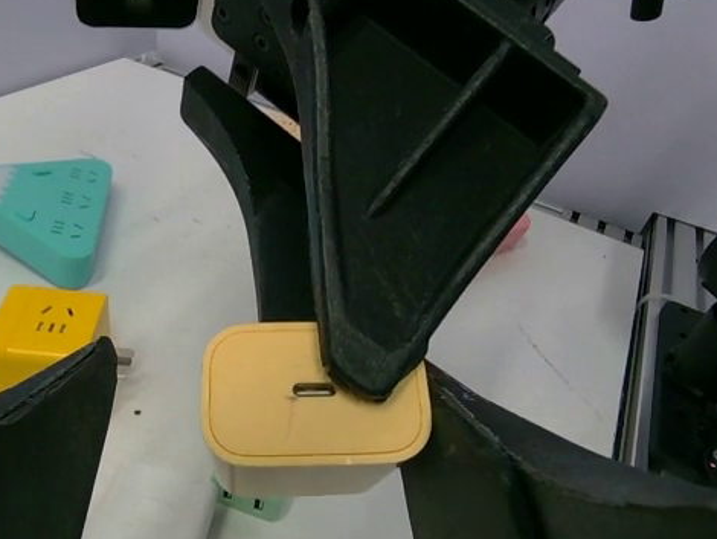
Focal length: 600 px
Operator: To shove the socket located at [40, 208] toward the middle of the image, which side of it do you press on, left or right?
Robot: left
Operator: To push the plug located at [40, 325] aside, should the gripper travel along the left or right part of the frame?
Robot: left
